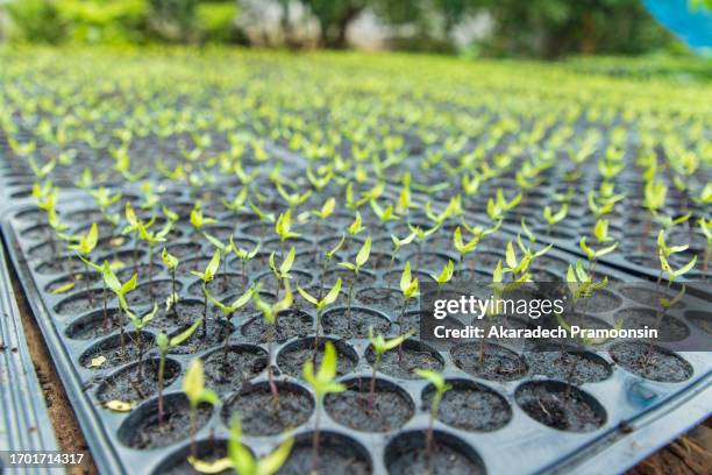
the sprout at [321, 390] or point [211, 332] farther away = point [211, 332]
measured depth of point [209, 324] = 36.4cm
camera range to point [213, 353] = 33.9cm
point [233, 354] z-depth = 34.2cm
